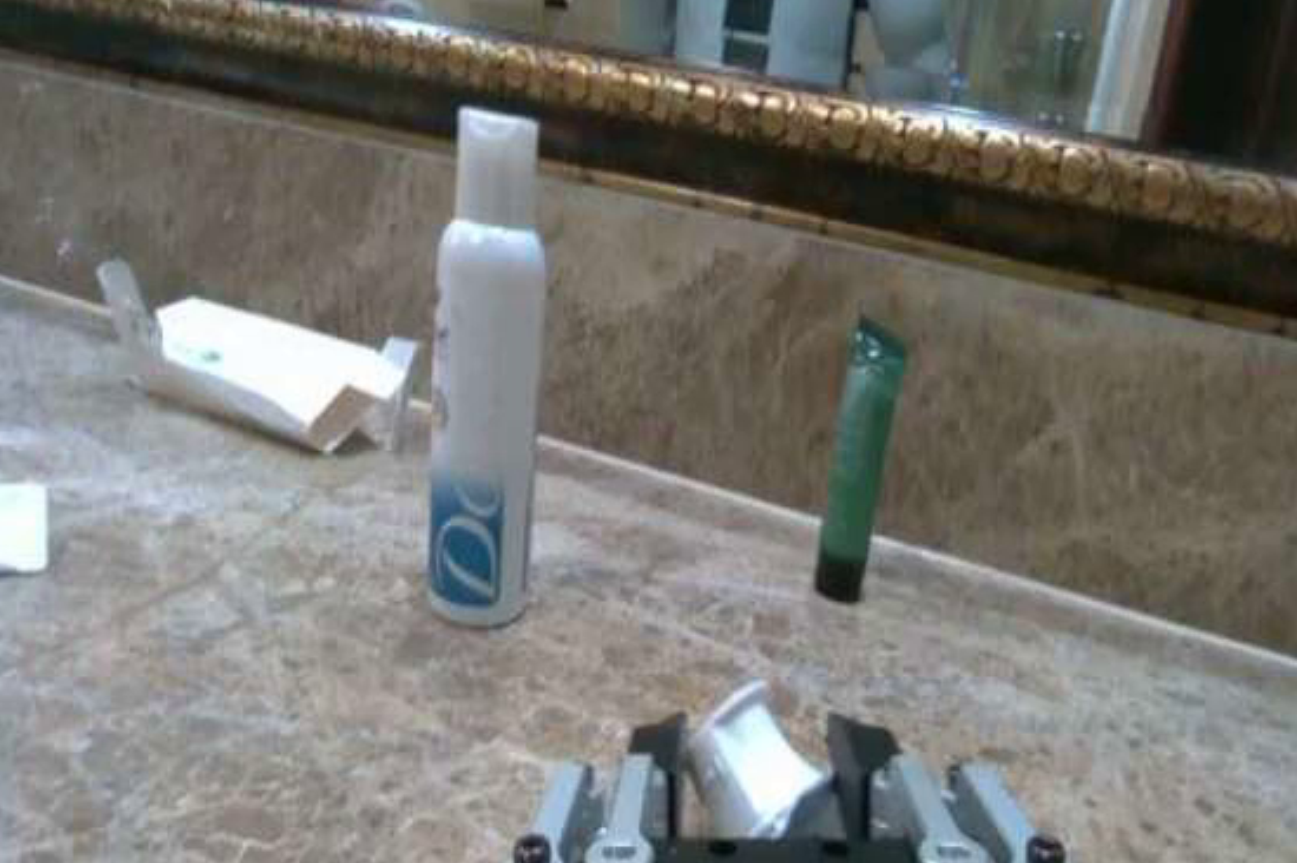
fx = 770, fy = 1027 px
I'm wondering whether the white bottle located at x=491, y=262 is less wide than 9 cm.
yep
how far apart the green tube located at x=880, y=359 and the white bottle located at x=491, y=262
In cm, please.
roughly 17.4 cm
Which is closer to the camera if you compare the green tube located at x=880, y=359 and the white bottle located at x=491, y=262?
The white bottle, I think.
